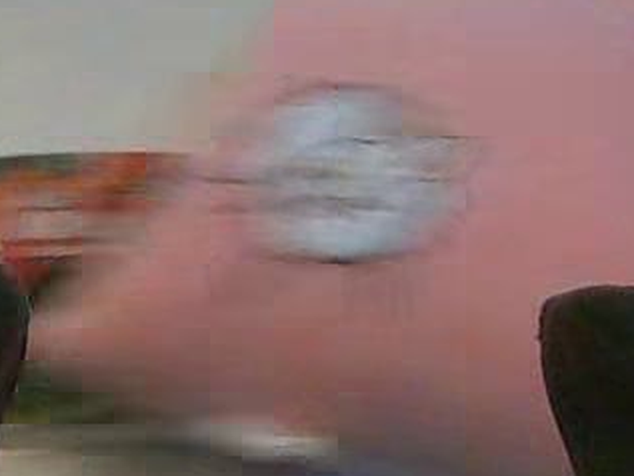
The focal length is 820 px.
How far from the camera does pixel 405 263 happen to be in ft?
0.774

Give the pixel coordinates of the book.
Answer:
(41, 223)

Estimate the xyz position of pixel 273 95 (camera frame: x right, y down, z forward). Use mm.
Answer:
(-16, -49, 280)

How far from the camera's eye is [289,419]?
0.773 ft

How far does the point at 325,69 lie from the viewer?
0.293 meters

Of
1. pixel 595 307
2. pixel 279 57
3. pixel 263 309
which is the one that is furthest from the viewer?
pixel 279 57

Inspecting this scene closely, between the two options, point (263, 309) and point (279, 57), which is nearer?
point (263, 309)

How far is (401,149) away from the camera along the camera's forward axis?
0.266 metres

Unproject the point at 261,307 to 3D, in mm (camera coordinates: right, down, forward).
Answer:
(-17, 20, 236)

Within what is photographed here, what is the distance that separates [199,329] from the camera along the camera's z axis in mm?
240

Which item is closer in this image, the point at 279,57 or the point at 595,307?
the point at 595,307

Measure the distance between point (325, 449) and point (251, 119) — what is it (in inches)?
4.31

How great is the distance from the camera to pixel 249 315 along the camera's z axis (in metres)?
0.237

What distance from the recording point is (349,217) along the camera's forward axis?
246 mm

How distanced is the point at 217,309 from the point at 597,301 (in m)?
0.153

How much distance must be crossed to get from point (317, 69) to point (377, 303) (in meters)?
0.102

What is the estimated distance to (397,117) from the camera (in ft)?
0.912

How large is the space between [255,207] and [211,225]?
15 mm
